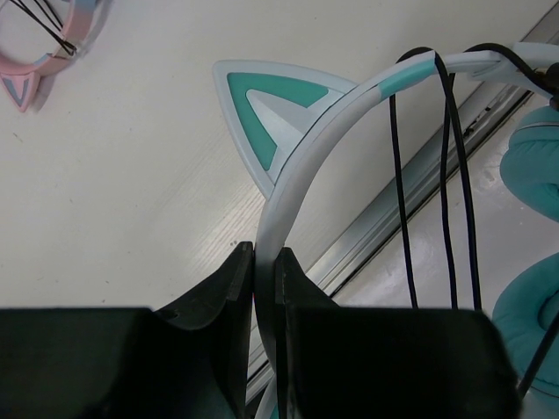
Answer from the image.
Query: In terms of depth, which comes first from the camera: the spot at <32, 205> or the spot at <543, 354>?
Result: the spot at <543, 354>
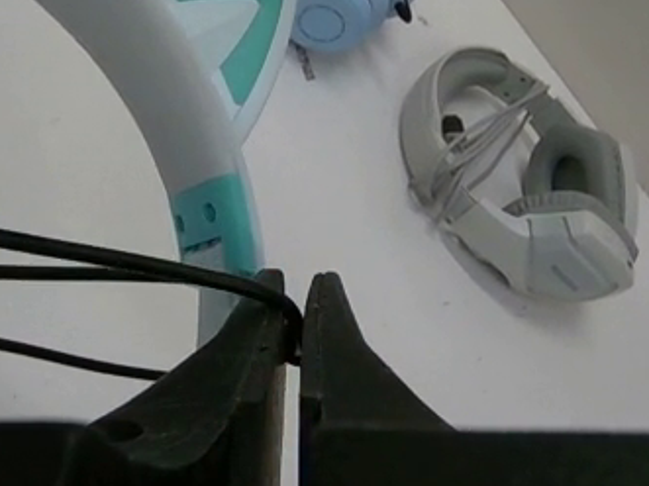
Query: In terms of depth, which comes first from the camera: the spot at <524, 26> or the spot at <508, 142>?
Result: the spot at <508, 142>
